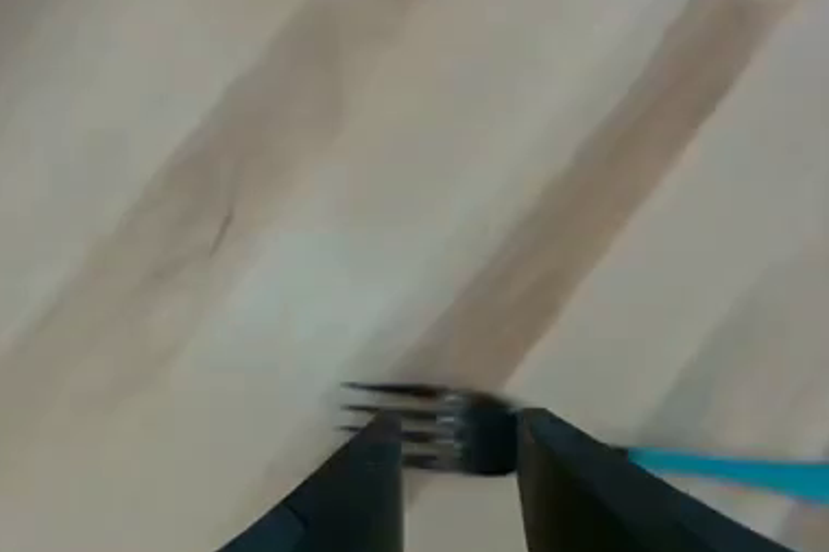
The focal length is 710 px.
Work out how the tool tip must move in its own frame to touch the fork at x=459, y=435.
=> Right: 0.4 inches, down: 2.1 inches, forward: 3.9 inches
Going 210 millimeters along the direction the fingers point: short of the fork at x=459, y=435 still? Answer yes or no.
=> No
